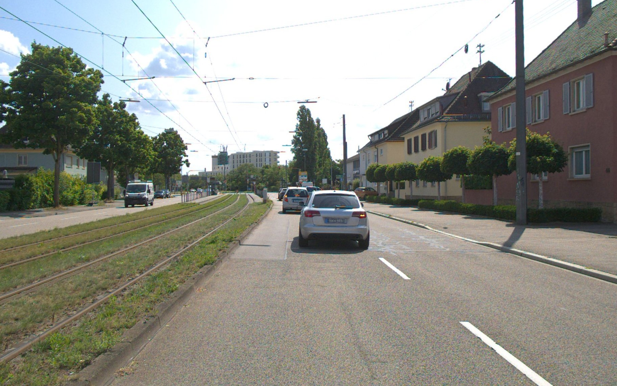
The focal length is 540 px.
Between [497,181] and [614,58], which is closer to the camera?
[614,58]

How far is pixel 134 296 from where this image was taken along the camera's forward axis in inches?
302

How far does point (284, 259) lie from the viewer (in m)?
11.7

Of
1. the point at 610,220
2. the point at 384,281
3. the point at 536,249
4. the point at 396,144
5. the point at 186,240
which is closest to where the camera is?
the point at 384,281

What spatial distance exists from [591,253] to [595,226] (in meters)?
8.69

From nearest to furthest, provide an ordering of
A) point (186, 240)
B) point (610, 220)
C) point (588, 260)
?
1. point (588, 260)
2. point (186, 240)
3. point (610, 220)

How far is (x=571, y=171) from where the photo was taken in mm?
25427

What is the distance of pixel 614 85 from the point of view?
22.1m

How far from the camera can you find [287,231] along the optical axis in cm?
1912

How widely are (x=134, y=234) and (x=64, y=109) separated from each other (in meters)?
26.5

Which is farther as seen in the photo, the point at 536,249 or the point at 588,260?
the point at 536,249

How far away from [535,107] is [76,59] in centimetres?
3449

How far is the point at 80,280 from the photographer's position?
898 cm

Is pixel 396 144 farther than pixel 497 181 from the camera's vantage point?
Yes

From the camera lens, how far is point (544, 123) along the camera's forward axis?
91.2ft

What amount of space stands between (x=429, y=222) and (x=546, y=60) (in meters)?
13.5

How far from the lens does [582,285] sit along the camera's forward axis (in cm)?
892

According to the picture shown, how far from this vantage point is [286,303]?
7.22 m

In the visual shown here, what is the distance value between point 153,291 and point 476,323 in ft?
14.5

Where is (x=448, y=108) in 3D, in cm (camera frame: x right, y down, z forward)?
(1184, -686, 4603)

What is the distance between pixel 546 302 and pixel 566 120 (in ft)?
67.9

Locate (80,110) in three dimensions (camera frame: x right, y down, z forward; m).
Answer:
(-17.30, -5.93, 41.17)

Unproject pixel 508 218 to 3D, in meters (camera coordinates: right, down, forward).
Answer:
(8.86, 1.08, 24.15)
